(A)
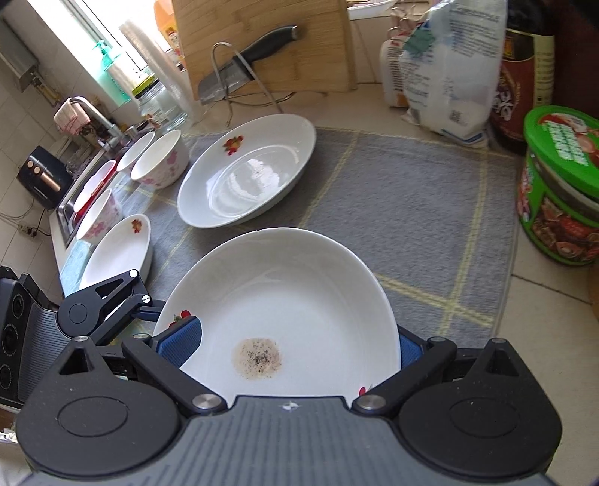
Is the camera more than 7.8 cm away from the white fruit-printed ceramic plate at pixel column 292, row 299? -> Yes
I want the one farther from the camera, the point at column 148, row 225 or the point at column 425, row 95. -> point at column 148, row 225
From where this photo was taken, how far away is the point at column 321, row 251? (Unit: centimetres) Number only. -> 14.6
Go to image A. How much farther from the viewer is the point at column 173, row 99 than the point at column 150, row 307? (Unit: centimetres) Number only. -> 33.6
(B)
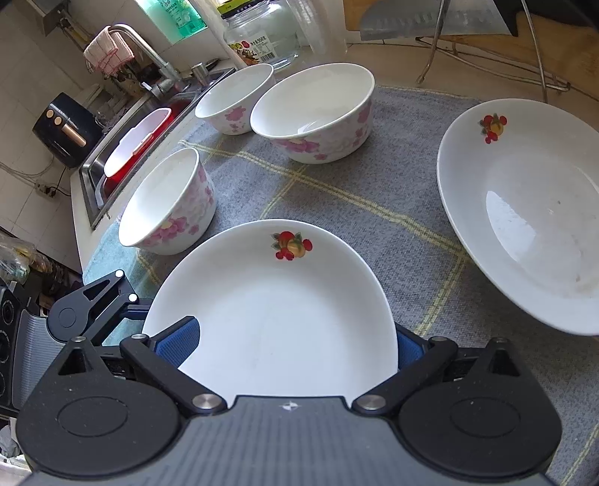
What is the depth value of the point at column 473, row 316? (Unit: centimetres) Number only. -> 12.9
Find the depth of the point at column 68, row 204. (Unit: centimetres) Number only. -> 137.0
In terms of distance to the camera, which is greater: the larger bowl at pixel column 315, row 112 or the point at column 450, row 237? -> larger bowl at pixel column 315, row 112
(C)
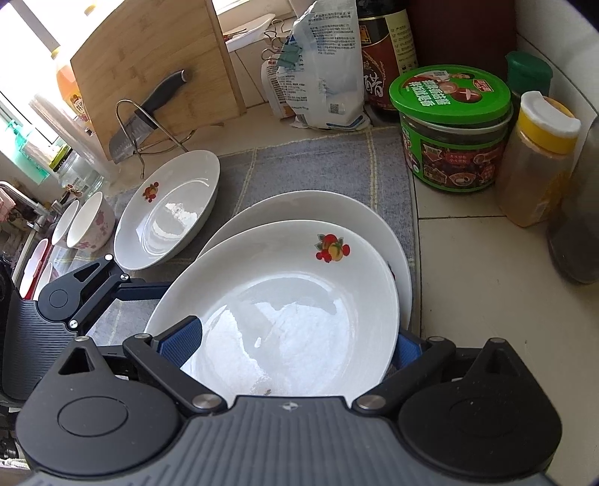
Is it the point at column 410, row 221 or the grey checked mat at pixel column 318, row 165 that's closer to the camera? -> point at column 410, row 221
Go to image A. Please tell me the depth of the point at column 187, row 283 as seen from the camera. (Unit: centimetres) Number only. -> 17.6
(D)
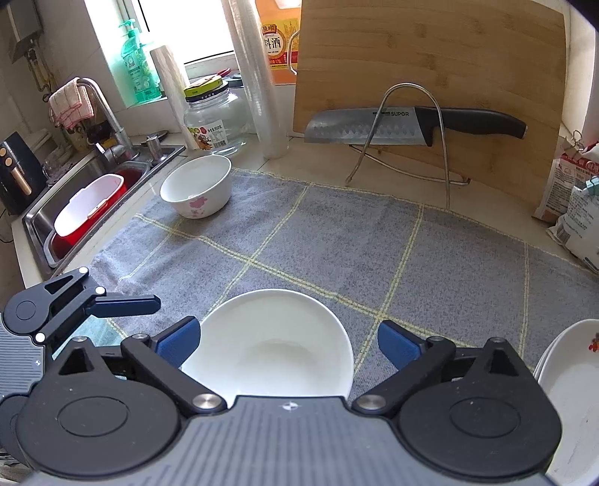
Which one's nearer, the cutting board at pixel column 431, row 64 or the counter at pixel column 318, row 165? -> cutting board
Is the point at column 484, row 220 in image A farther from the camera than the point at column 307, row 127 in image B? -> No
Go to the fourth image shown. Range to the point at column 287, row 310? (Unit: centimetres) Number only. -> 16.4
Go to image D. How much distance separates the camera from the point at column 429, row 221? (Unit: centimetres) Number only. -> 29.5
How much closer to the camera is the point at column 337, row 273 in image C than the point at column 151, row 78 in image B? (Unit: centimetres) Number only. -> 58.6
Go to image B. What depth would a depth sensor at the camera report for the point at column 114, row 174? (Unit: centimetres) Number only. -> 46.0
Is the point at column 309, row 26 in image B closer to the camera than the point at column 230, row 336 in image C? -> No
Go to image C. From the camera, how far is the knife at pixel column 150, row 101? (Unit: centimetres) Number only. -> 30.3
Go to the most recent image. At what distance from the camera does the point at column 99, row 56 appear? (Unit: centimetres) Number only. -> 52.4
